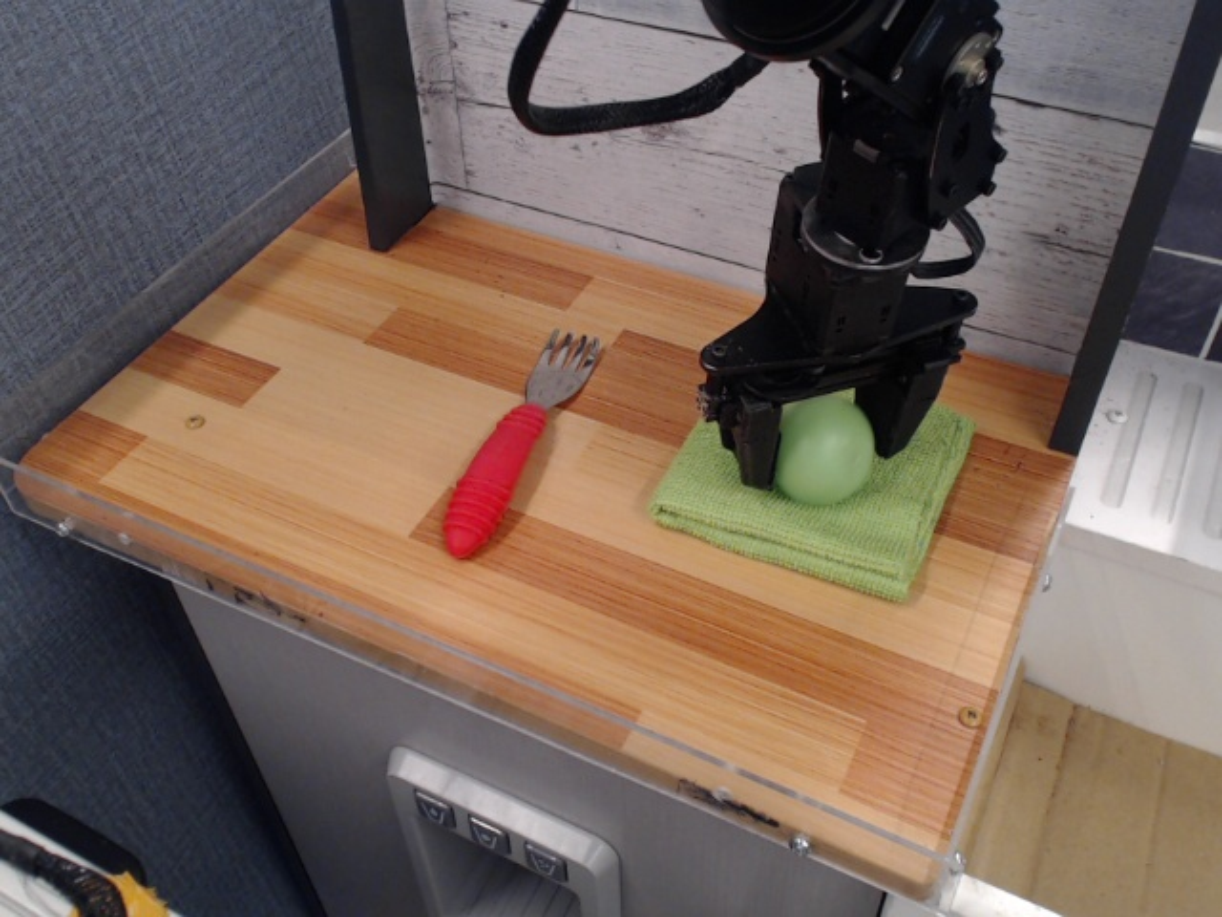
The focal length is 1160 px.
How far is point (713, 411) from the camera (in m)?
0.405
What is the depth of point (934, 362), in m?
0.412
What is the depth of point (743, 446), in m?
0.413
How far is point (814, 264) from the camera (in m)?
0.378
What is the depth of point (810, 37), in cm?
25.0
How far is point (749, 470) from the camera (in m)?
0.426
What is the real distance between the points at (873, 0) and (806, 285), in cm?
15.0
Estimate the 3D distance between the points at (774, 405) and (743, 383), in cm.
1.3
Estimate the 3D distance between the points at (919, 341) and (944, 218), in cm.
7.4
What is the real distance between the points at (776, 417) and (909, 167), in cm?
10.4
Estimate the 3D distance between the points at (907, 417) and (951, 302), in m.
0.047
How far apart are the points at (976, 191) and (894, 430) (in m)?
0.113
